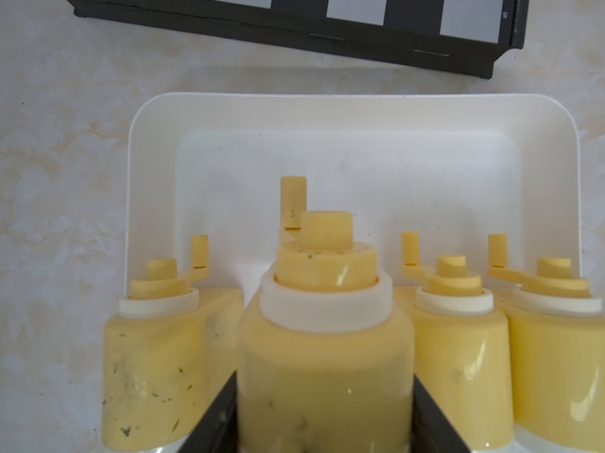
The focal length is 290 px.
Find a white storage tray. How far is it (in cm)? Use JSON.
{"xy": [459, 169], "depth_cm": 21.1}
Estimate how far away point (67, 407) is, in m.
0.210
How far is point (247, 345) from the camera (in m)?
0.065
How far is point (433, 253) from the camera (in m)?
0.208
